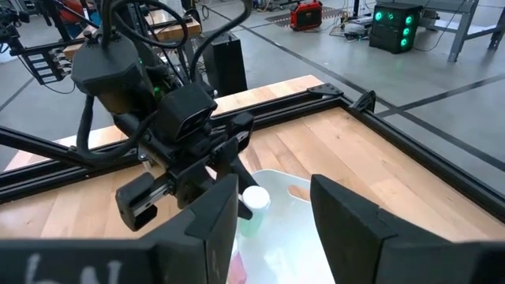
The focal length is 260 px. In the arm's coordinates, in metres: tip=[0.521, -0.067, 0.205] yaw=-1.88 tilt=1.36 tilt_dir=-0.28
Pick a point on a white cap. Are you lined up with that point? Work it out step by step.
White cap: at (255, 196)
Spot straight below the gripper: below the picture
Gap right in the picture ≈ -0.024 m
Gap up in the picture ≈ 0.108 m
Picture right, in the arm's axes = (cos(yaw), sin(yaw)) = (cos(-1.88), sin(-1.88)) = (-0.304, -0.953)
Picture up, in the arm's axes = (-sin(yaw), cos(yaw)) = (0.953, -0.304)
Move = gap right * picture right + gap up * picture up = -0.024 * (-0.304, -0.953) + 0.108 * (0.953, -0.304) = (0.110, -0.010) m
New position = tip + move = (0.521, -0.067) + (0.110, -0.010) = (0.631, -0.077) m
Length of the move = sqrt(0.110^2 + (-0.010)^2) = 0.110 m
Lined up (within 0.02 m)? 0.110 >= 0.02, so no
